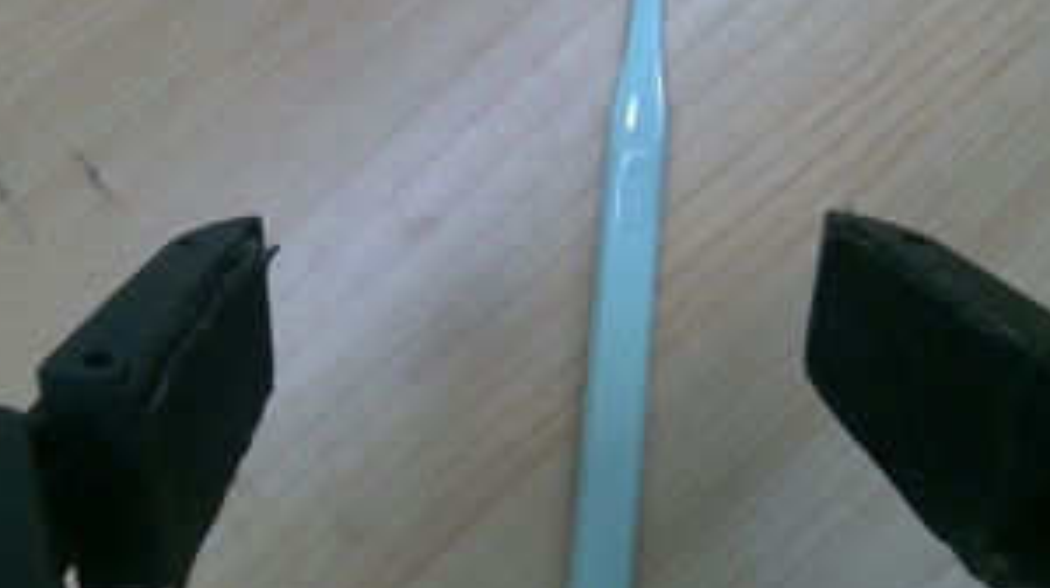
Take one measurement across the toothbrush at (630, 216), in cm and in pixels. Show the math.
Physical size ≈ 1.2 cm
Opposite edges: (599, 214), (658, 219)
Apparent size = sqrt((658 - 599)^2 + (219 - 214)^2) = 59 px
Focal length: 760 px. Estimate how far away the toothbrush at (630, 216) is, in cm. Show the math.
Depth = focal length * physical size / apparent size = 760 * 1.2 / 59 = 15.5 cm
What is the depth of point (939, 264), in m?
0.081
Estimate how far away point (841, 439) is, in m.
0.154
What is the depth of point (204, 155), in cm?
17.5
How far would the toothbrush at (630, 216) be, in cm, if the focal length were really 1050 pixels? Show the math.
Depth = focal length * physical size / apparent size = 1050 * 1.2 / 59 = 21.4 cm
